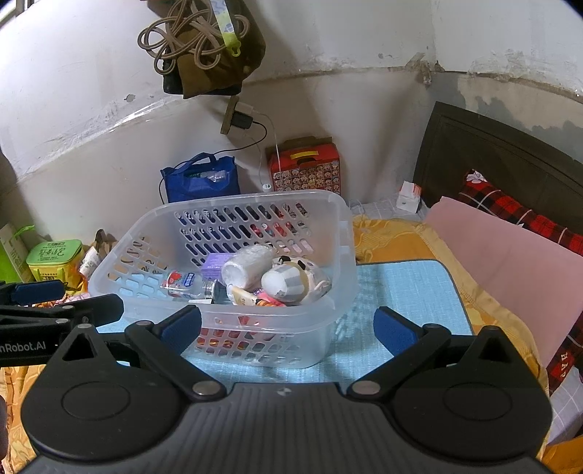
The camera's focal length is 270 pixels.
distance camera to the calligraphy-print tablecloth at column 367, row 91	Not in view
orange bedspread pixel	column 385, row 237
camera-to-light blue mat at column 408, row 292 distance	337 mm
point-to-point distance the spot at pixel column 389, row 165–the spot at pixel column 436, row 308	934 mm
